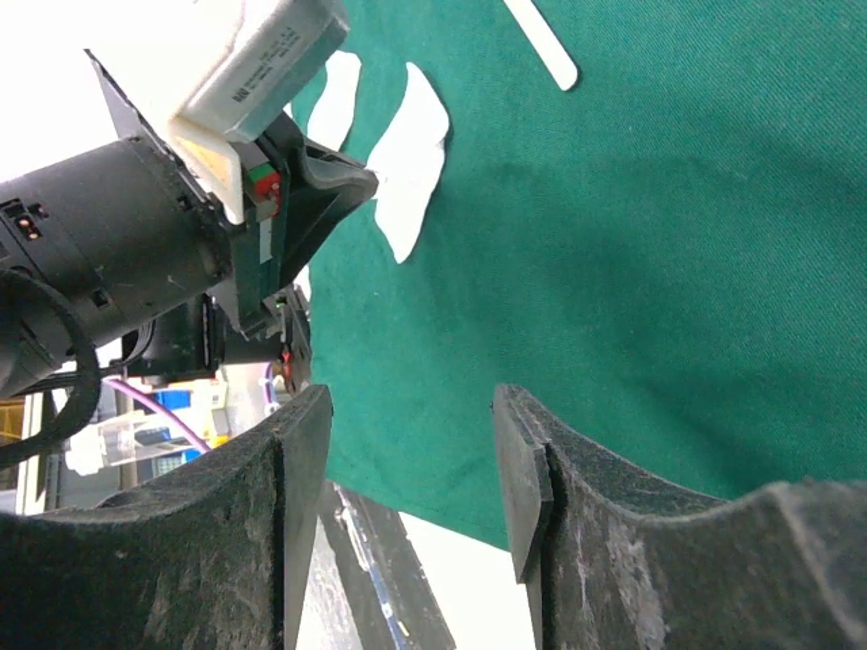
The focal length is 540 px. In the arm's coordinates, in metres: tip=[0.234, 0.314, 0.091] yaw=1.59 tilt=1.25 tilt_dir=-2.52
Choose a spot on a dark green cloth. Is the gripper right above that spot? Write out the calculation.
Dark green cloth: pixel (640, 253)
Spot straight below the gripper: (593, 380)
Gap right in the image ≈ 0.021 m
Gap up in the image ≈ 0.042 m
Image right, in the arm's axes = (cos(yaw), sin(yaw)) = (cos(1.59), sin(1.59)) = (-0.019, 1.000)
Image up, in the arm's axes = (-sin(yaw), cos(yaw)) = (-1.000, -0.019)
Move = gap right × image right + gap up × image up = 0.021 × (-0.019, 1.000) + 0.042 × (-1.000, -0.019) = (-0.042, 0.020) m
Target = tip + move = (0.234, 0.314) + (-0.042, 0.020) = (0.192, 0.334) m
Length of the move = √((-0.042)² + 0.020²) = 0.047 m
Lined up (within 0.02 m)? 0.047 ≥ 0.02, so no
